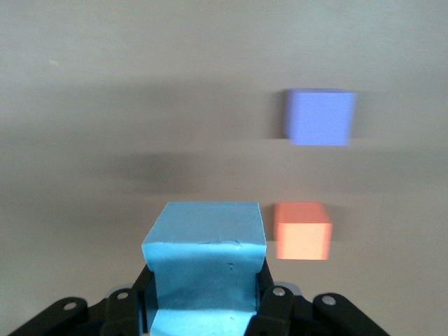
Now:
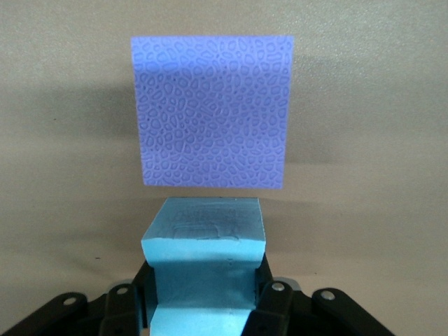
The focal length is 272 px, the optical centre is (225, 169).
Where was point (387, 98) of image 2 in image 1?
[391, 106]
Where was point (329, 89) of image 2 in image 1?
[365, 102]
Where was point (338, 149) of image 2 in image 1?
[368, 129]
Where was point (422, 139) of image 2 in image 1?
[407, 124]
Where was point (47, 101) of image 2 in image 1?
[231, 109]
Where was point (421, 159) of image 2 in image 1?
[406, 133]
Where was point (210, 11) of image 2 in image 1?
[314, 69]
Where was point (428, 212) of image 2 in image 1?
[410, 159]
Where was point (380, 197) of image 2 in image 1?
[387, 151]
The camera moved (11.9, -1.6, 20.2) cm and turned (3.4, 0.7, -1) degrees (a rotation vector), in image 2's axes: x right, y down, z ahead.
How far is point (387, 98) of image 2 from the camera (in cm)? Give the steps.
In image 1: (391, 106)
Lens distortion: small
With the camera's turn undone = (391, 106) rotated by (-3.4, -0.7, 1) degrees = (386, 126)
Disparity in y = 126 − 98 = 28 px
Pixels from centre = 126 − 169 = -43 px
Depth = (focal length × move down − pixels from centre × move ahead) ÷ disparity = (272 × (-1.6) − (-43) × 20.2) ÷ 28 = (-435.2 − (-868.6)) ÷ 28 = 433.4 ÷ 28 = 15.5 cm
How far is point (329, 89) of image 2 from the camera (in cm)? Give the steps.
In image 1: (365, 102)
Lens distortion: small
With the camera's turn undone = (365, 102) rotated by (-3.4, -0.7, 1) degrees = (360, 122)
Disparity in y = 122 − 89 = 33 px
Pixels from centre = 122 − 169 = -47 px
Depth = (focal length × move down − pixels from centre × move ahead) ÷ disparity = (272 × (-1.6) − (-47) × 20.2) ÷ 33 = (-435.2 − (-949.4)) ÷ 33 = 514.2 ÷ 33 = 15.6 cm
